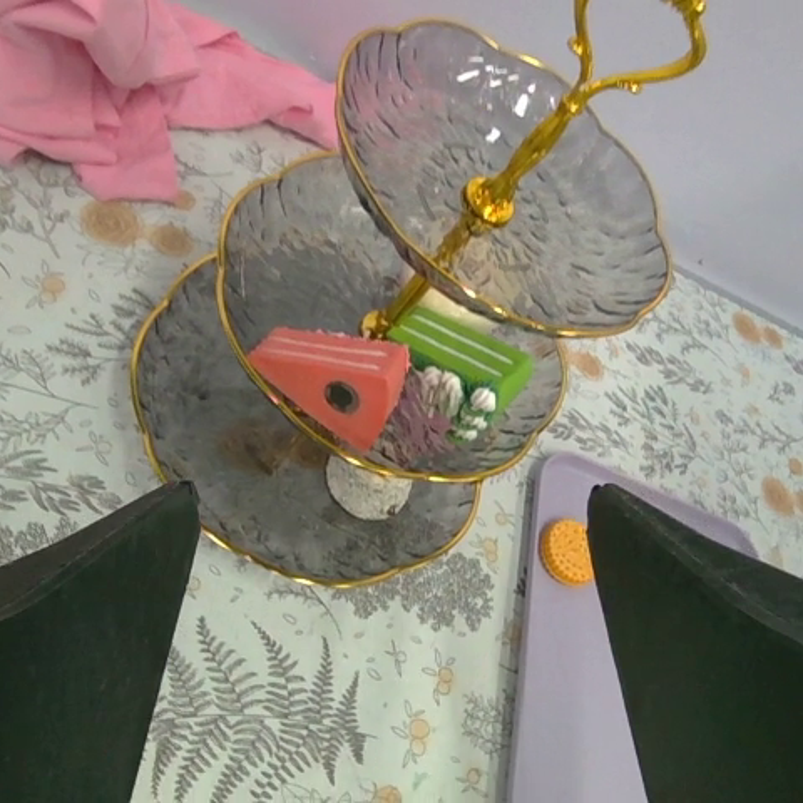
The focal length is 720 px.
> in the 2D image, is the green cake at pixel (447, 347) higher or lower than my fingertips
higher
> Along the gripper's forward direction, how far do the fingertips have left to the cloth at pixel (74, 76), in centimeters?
roughly 37.1 centimeters
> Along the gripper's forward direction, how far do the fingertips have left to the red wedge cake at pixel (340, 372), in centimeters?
roughly 14.0 centimeters
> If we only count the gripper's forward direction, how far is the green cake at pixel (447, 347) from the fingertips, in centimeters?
roughly 17.9 centimeters
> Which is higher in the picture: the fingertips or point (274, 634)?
the fingertips
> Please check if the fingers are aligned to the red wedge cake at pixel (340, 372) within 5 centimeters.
no
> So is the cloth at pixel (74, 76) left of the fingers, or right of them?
left
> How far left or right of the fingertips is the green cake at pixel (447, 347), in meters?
right: 0.024 meters
